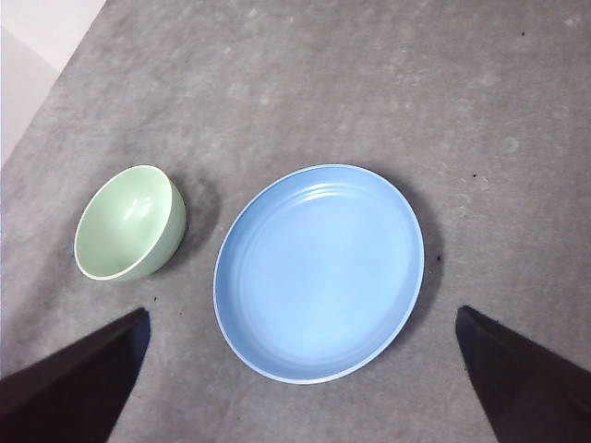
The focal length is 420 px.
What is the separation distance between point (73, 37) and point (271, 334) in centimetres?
77.1

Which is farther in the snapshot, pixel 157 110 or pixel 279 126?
pixel 157 110

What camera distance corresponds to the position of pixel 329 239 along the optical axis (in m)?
0.39

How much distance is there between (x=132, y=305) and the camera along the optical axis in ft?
1.53

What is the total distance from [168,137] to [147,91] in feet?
0.40

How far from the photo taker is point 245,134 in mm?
507

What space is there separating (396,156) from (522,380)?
33.0cm

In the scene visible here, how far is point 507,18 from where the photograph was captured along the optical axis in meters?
0.41

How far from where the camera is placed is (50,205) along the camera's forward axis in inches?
24.50

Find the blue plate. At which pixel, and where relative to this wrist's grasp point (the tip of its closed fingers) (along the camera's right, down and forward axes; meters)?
[319,271], offset (0.014, 0.017, 0.256)

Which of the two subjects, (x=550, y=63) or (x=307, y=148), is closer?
(x=550, y=63)

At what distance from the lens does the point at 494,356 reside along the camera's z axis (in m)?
0.10

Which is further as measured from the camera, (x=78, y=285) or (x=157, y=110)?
(x=157, y=110)

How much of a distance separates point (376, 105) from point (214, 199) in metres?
0.21

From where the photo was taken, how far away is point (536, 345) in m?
0.10

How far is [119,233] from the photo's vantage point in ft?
1.71

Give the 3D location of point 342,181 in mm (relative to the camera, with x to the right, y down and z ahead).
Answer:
(38, -37, 397)

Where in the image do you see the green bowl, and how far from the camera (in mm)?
[130, 224], 524 mm

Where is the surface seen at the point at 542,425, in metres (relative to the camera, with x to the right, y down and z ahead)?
(0.049, 0.042, 0.085)
